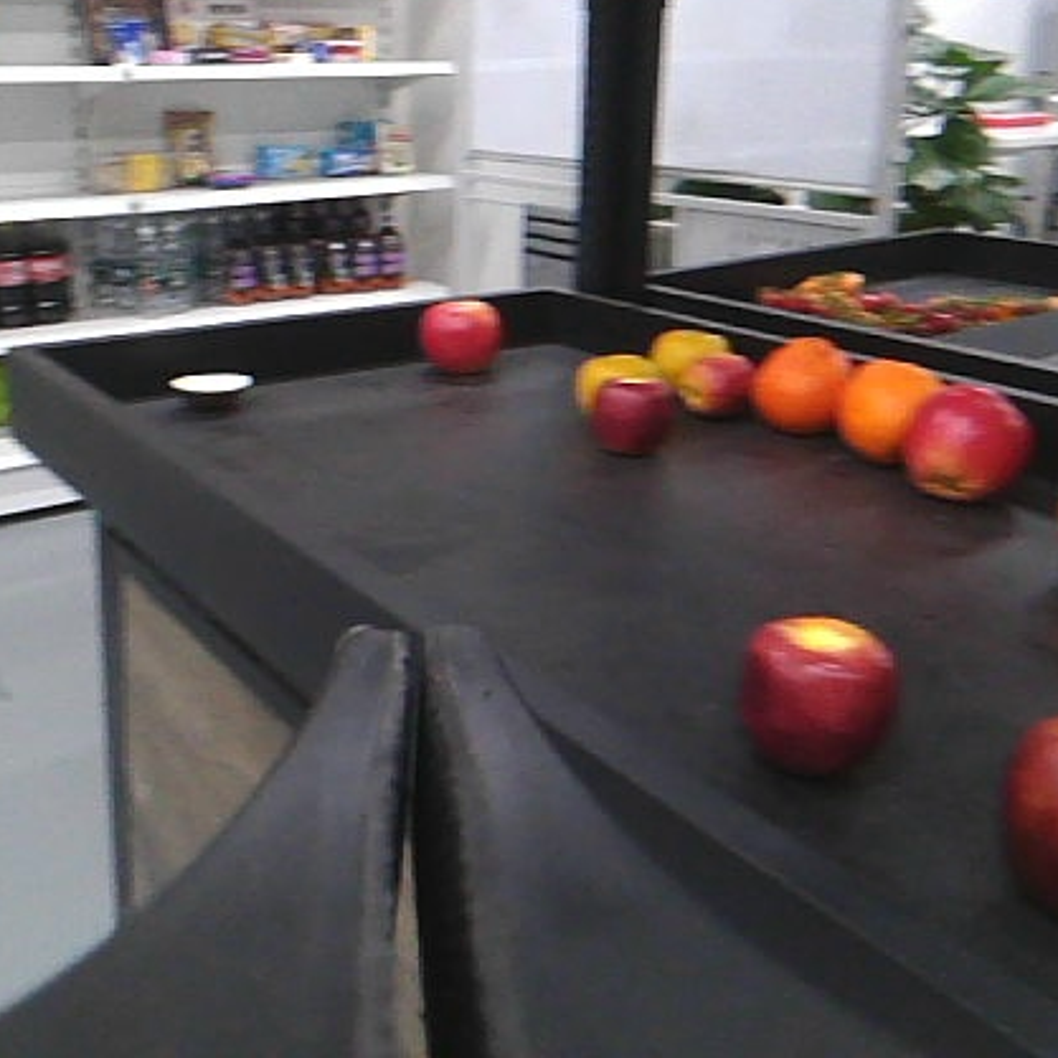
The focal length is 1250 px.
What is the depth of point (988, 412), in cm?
102.3
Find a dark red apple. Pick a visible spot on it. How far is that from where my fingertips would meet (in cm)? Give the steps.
Where the fingertips would meet: pixel (411, 726), depth ≈ 12.0 cm
Dark red apple: pixel (967, 447), depth ≈ 102.0 cm
Forward = object depth - fingertip depth = 102.0 - 12.0 = 90.0 cm
Right of the fingertips ≈ 45.1 cm
Down from the fingertips ≈ -0.3 cm
Distance = √(forward² + right² + down²) = √(90.0² + 45.1² + (-0.3)²) = 100.7 cm
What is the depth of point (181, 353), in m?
1.398
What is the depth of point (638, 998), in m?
0.063
